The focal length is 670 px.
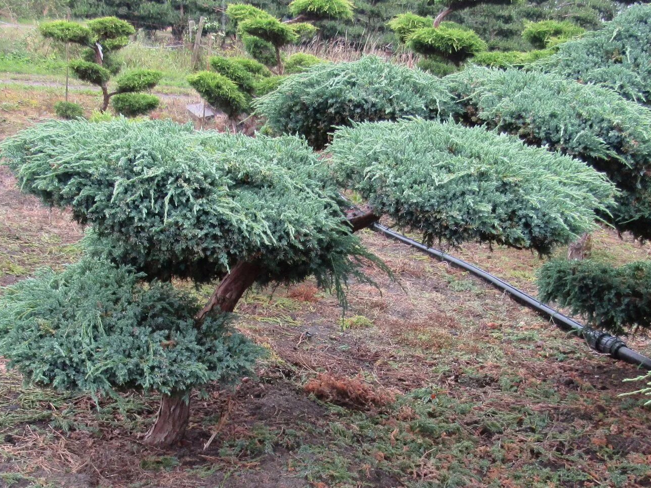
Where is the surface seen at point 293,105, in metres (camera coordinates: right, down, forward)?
(-0.17, -0.73, 3.50)

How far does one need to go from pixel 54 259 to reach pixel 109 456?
2.99 metres

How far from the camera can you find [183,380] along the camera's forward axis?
278cm

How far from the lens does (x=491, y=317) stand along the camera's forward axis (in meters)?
5.87

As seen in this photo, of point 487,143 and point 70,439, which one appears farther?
point 70,439

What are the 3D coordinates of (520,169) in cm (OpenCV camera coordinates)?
(72, -27, 244)

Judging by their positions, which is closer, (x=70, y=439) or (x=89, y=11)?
(x=70, y=439)

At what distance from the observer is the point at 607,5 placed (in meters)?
18.7

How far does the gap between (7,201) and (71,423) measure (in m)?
4.24

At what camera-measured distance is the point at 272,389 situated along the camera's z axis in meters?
4.14

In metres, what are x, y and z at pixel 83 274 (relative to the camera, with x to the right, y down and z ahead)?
(-1.13, 0.14, 3.16)

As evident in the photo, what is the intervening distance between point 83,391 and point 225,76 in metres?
5.90

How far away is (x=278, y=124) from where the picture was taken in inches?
142

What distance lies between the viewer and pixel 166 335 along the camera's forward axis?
9.58ft

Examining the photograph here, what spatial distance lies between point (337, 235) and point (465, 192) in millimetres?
561

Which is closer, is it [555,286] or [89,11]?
[555,286]

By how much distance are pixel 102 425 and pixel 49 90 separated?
8584mm

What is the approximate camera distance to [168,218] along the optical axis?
7.71ft

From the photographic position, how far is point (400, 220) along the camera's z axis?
2.50m

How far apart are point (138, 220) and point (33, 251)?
3971mm

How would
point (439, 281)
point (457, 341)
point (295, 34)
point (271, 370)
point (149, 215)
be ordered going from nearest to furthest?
point (149, 215) < point (271, 370) < point (457, 341) < point (439, 281) < point (295, 34)

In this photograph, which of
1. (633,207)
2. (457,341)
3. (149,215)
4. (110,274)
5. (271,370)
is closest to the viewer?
(149,215)

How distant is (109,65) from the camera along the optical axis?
31.9 feet
